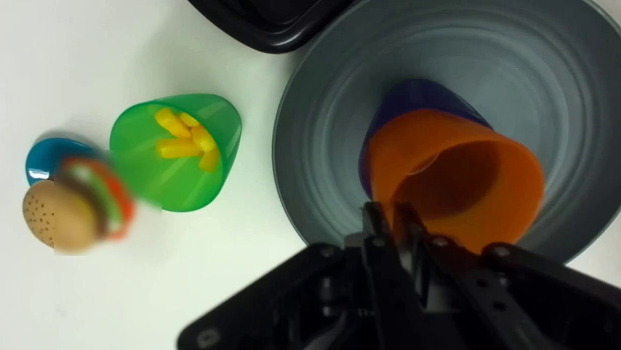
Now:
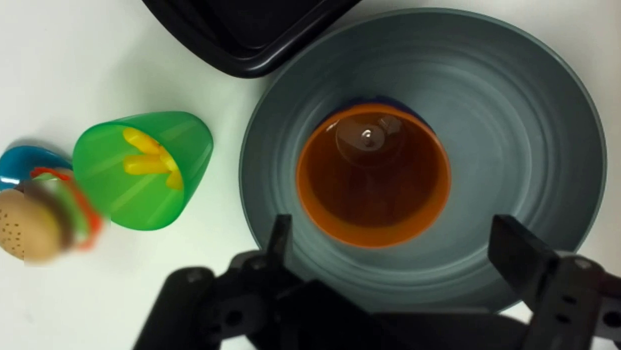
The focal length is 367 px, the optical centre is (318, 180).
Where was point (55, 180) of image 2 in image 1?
[86, 169]
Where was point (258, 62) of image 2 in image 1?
[287, 37]
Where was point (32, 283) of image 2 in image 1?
[64, 277]
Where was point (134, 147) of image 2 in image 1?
[166, 131]
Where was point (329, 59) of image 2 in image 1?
[361, 29]
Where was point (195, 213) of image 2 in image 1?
[225, 197]
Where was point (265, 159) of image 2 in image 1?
[297, 137]
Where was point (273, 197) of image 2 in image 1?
[305, 175]
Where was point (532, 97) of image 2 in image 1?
[570, 57]
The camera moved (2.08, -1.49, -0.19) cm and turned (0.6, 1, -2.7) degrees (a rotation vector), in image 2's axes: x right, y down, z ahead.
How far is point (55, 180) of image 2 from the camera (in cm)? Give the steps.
Same point in image 1: (86, 169)
Lens distortion: small
With the camera's turn undone = (86, 169) rotated by (-0.6, -1, 2.7) degrees = (78, 162)
Shift in x = 78 − 55 = 23 px
Pixels from centre = 78 − 318 = -240 px
Depth = (focal length × move right − pixels from centre × move ahead) ÷ shift = (367 × 2.08 − (-240) × (-0.19)) ÷ 23 = (763.36 − 45.6) ÷ 23 = 717.76 ÷ 23 = 31.2 cm
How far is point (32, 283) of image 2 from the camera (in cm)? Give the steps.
Same point in image 1: (64, 277)
Lens distortion: small
With the camera's turn undone = (64, 277) rotated by (-0.6, -1, 2.7) degrees = (49, 270)
Shift in x = 49 − 32 = 17 px
Pixels from centre = 49 − 318 = -269 px
Depth = (focal length × move right − pixels from centre × move ahead) ÷ shift = (367 × 2.08 − (-269) × (-0.19)) ÷ 17 = (763.36 − 51.11) ÷ 17 = 712.25 ÷ 17 = 41.9 cm
